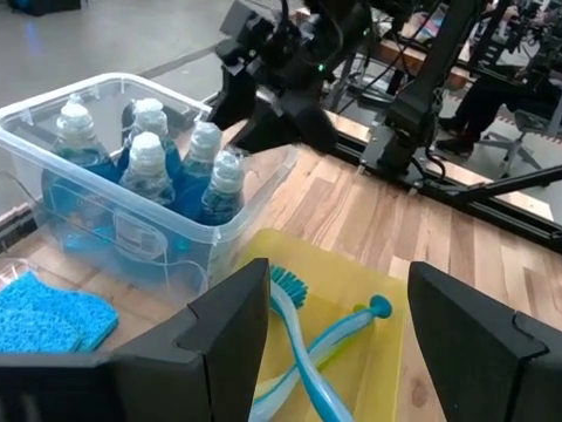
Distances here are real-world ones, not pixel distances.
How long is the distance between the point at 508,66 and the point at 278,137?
226.4 cm

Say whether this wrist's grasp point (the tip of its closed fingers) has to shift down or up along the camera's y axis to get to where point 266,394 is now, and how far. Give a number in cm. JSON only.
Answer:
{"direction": "down", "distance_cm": 13.9}

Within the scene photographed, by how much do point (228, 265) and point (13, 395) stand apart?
372 mm

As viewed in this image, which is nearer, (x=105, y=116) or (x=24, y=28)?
(x=105, y=116)

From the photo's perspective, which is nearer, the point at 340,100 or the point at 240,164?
the point at 240,164

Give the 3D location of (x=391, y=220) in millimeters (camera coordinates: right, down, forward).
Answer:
(189, 17, 632)

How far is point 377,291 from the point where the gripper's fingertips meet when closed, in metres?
0.361

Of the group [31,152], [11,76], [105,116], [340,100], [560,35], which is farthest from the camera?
[340,100]

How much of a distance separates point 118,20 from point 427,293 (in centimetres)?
385.5

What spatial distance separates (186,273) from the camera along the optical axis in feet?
1.263

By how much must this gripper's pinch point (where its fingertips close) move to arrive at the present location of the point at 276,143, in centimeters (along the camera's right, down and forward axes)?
(-2.3, -8.7, 27.4)

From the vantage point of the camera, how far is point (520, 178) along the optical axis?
653mm

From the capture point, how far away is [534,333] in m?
0.062

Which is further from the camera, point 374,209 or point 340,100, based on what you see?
point 340,100

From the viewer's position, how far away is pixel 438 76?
596mm

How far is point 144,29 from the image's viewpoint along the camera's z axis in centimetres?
327.0

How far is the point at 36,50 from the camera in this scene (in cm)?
260.0

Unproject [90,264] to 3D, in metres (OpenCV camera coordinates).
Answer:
(-0.213, 0.060, 0.445)

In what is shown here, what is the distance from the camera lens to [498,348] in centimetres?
6.3

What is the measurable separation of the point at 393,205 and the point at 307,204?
0.554ft

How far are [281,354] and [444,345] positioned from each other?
0.348 meters

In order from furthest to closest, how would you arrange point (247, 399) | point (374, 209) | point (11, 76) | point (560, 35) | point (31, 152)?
point (11, 76)
point (560, 35)
point (374, 209)
point (31, 152)
point (247, 399)

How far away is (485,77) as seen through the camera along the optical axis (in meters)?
1.987

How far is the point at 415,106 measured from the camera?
0.628 metres

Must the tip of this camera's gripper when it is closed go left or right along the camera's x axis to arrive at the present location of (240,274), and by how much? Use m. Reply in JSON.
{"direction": "left", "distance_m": 0.029}

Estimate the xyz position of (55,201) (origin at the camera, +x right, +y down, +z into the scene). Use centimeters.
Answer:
(-22.2, -1.0, 39.2)

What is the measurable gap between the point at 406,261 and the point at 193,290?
32.5cm
